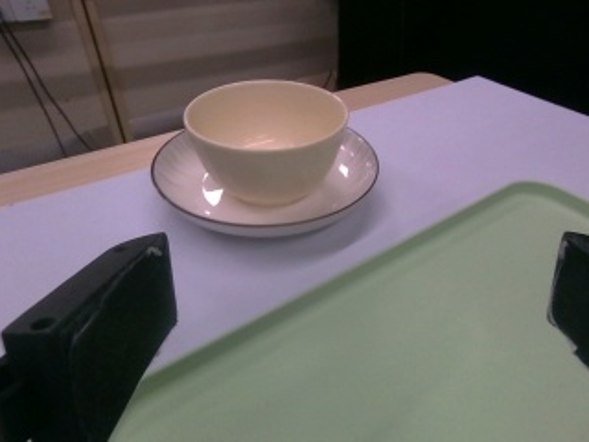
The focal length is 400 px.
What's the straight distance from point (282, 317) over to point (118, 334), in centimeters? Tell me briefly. Somewhere around 16.8 cm.
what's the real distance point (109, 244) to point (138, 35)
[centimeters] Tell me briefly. 133.3 cm or so.
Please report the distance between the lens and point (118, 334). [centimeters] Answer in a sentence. It's about 7.0 cm away.
